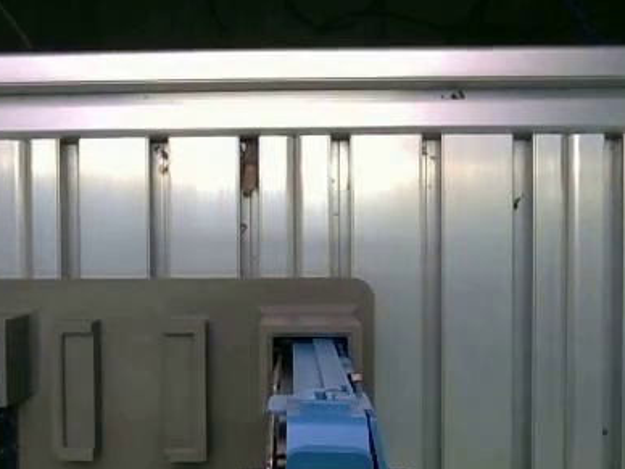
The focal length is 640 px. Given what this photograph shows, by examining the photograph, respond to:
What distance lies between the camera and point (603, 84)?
28.5 cm

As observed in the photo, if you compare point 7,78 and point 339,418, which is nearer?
point 339,418

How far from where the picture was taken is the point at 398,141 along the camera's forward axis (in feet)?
0.932

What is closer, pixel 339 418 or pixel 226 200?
pixel 339 418

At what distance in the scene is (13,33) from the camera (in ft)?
3.623

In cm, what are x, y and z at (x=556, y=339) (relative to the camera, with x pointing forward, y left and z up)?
(28.6, -10.8, -4.6)

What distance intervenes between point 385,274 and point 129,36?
3.166 ft

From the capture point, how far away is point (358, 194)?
0.283 meters

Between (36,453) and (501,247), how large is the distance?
223 millimetres

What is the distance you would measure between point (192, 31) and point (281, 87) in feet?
2.933

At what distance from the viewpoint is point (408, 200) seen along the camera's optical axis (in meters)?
0.284

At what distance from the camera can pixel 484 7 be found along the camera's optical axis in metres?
1.120

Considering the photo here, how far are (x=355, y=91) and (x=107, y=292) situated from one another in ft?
0.456

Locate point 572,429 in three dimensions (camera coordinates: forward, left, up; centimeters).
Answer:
(28.7, -11.6, -8.7)

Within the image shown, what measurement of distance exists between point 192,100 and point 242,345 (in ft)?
0.359

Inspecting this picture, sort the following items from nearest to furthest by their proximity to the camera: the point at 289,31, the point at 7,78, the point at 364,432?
1. the point at 364,432
2. the point at 7,78
3. the point at 289,31

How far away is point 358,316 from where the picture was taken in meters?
0.276

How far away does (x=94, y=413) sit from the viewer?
26.4 cm

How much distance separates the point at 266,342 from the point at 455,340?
0.303 ft

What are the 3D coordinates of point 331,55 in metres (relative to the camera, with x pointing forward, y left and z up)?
(0.281, -0.008, 0.078)

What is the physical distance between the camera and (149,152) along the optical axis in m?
0.281

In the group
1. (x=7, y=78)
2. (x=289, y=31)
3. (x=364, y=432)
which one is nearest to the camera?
(x=364, y=432)
